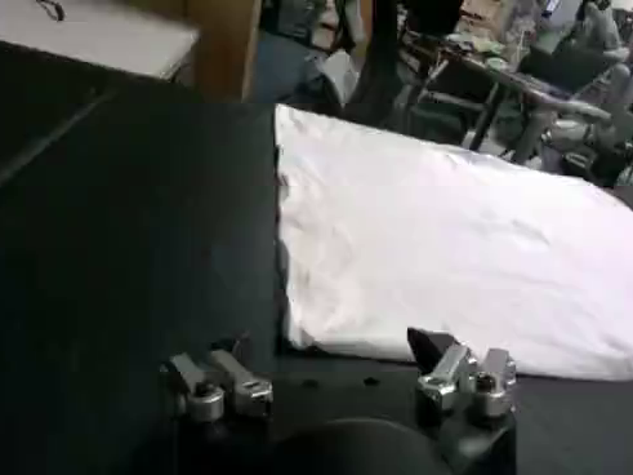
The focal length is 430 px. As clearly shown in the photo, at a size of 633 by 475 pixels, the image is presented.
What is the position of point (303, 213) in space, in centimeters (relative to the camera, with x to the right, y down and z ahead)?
(-1.3, -2.4, 42.3)

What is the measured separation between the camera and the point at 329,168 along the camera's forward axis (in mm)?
533

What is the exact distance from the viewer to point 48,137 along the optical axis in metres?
0.40

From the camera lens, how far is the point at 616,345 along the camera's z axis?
0.37 m

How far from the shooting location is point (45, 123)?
41.9 cm

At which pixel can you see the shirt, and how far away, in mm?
[484,260], 449 mm

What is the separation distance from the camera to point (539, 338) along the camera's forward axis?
35.8 centimetres

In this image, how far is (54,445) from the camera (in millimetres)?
190

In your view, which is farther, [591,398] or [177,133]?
[177,133]

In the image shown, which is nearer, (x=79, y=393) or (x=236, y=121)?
(x=79, y=393)

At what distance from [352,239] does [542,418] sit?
0.684 ft

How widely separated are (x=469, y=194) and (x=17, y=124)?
0.53 metres

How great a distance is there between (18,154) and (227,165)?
0.19 meters

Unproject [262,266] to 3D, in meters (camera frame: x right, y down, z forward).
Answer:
(-0.043, 0.023, 0.338)

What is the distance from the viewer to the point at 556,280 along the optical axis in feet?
1.48

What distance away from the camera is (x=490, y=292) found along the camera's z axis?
15.74 inches

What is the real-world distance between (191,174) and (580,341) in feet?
1.28

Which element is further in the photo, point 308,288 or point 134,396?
point 308,288
